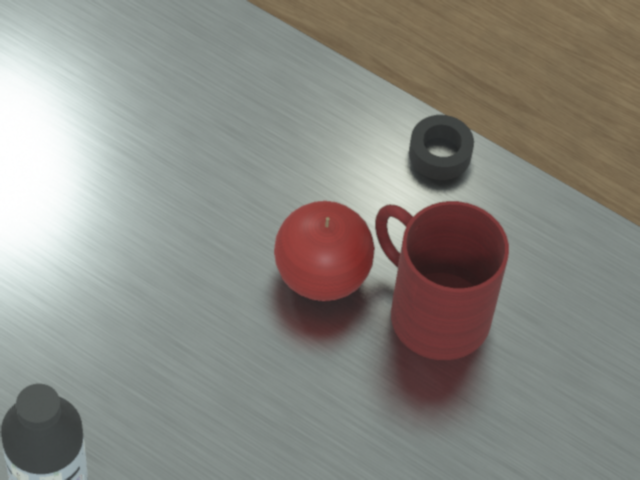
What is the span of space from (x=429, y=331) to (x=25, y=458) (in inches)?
12.91

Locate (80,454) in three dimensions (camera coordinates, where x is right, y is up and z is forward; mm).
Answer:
(-169, -152, 1425)

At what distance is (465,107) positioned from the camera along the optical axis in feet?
9.136

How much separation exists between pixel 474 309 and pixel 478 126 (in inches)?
50.57

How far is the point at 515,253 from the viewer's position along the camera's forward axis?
1621mm

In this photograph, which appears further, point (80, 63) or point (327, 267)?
point (80, 63)

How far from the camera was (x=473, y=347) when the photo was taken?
156.3cm

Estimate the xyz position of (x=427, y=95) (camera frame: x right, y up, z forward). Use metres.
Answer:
(0.149, 0.200, 2.792)

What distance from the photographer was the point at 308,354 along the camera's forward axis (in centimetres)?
156.1

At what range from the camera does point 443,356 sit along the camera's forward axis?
1.560 m

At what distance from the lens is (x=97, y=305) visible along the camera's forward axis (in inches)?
61.99

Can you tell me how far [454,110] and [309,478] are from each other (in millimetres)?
1338

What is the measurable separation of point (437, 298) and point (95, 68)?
392 mm

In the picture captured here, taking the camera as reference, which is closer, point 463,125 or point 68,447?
point 68,447

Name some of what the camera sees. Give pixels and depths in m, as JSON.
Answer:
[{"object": "mug", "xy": [446, 260], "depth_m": 1.586}]

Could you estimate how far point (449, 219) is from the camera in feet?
5.038

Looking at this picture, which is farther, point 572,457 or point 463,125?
point 463,125

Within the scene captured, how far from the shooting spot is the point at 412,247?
1546 millimetres
